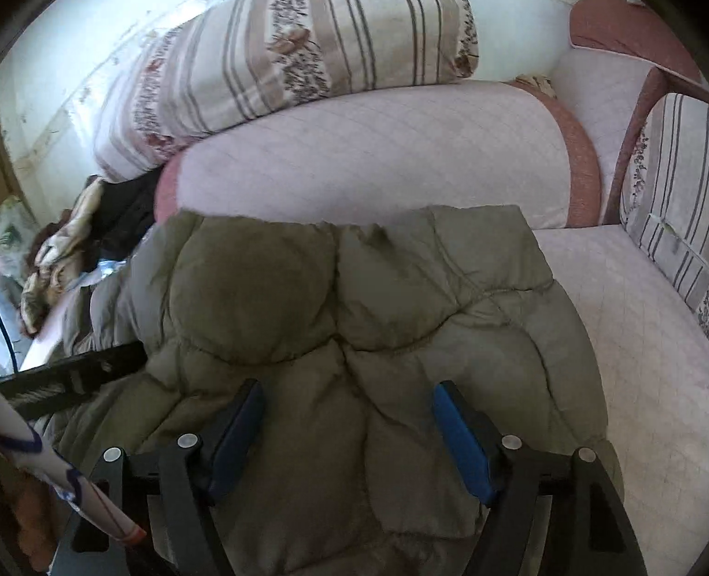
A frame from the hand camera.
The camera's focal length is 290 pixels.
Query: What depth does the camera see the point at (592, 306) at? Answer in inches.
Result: 9.4 in
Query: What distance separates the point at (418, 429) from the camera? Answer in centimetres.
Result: 11.1 cm
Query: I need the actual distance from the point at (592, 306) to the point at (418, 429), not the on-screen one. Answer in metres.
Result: 0.280 m
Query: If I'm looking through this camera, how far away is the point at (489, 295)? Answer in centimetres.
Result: 13.5 cm
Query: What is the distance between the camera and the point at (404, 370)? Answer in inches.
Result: 5.0 in
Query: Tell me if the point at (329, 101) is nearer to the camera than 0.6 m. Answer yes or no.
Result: yes
